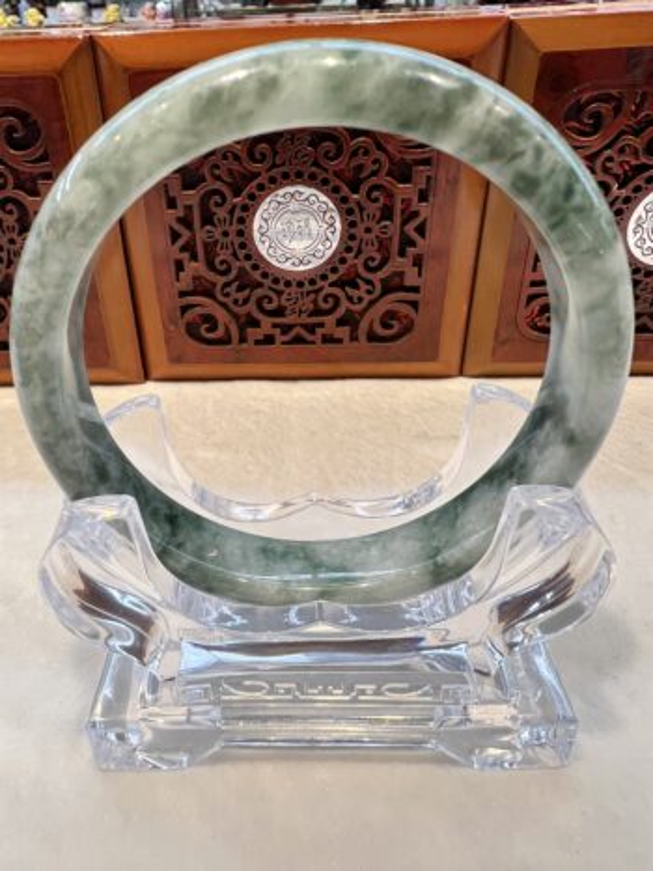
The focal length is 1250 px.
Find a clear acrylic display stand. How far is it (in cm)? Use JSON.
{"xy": [333, 648], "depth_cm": 15.9}
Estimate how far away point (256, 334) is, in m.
0.22
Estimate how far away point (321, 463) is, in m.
0.20
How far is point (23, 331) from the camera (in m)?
0.14
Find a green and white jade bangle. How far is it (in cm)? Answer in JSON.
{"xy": [325, 103], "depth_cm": 13.8}
